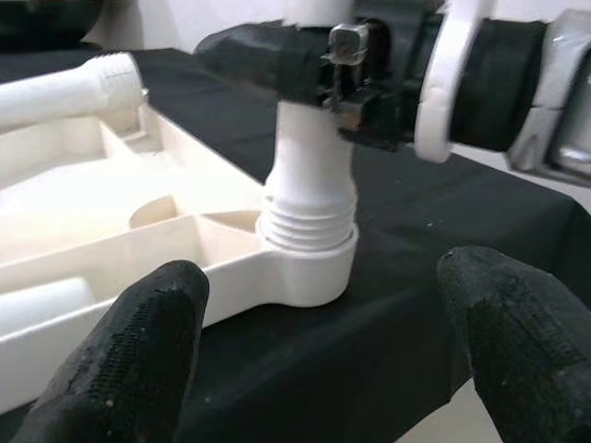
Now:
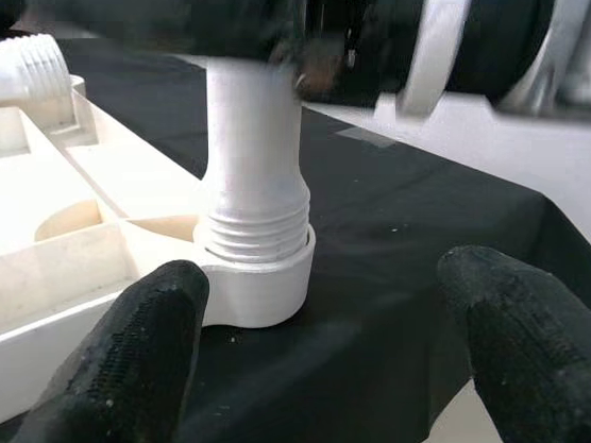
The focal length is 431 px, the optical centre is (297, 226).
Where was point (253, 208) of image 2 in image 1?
[307, 207]
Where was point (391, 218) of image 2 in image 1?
[426, 217]
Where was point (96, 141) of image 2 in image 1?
[161, 147]
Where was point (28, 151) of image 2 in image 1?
[105, 155]
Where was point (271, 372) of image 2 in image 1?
[318, 342]
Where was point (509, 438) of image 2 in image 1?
on the gripper
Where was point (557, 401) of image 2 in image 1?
on the gripper
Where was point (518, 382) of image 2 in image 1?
on the gripper
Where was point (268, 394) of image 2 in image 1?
[315, 360]
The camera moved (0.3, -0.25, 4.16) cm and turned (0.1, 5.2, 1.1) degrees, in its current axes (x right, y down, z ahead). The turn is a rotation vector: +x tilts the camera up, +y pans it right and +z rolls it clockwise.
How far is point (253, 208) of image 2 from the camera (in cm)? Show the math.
In image 1: (307, 207)
Lens distortion: small
Without the rotation = (307, 207) rotated by (-0.1, -5.2, -1.1) degrees = (267, 208)
Parallax in x = 267 - 253 = 14 px
Pixels from centre = 267 - 297 = -30 px
Depth = (focal length × move right - pixels from centre × move ahead) / parallax = (431 × 0.3 - (-30) × 4.16) / 14 = (129.3 - (-124.8)) / 14 = 254.1 / 14 = 18.1 cm
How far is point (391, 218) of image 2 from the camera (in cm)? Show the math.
In image 1: (426, 217)
Lens distortion: small
Without the rotation = (426, 217) rotated by (-0.1, -5.2, -1.1) degrees = (384, 216)
Parallax in x = 384 - 391 = -7 px, too small to triangulate
Estimated depth ≈ 33.1 cm
